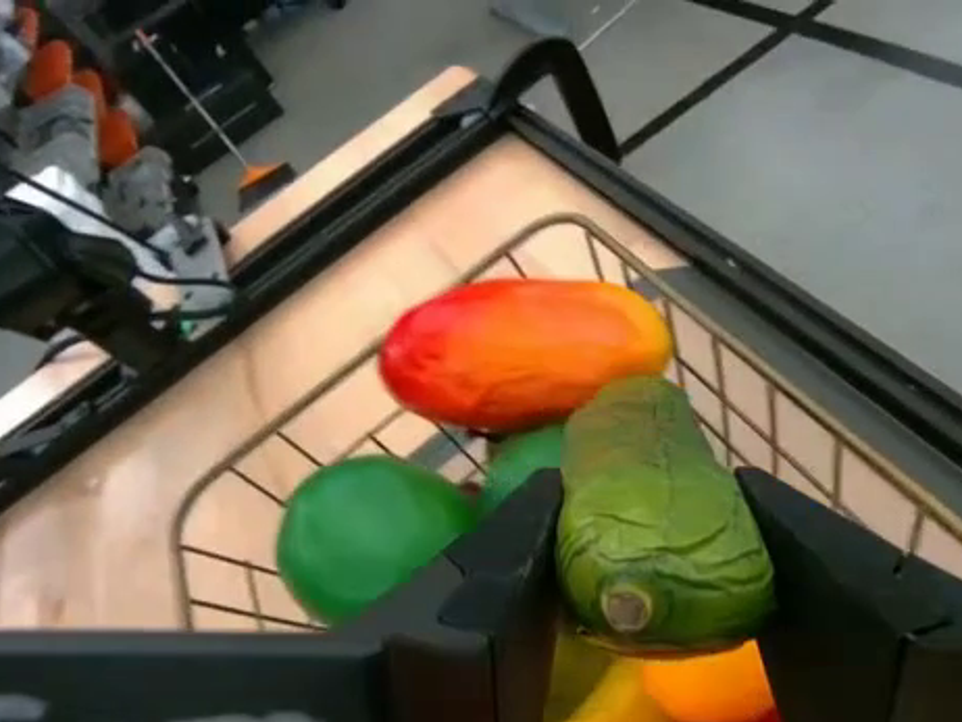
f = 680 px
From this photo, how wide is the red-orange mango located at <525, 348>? Approx. 6 cm
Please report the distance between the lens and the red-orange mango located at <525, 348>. Approx. 24 cm
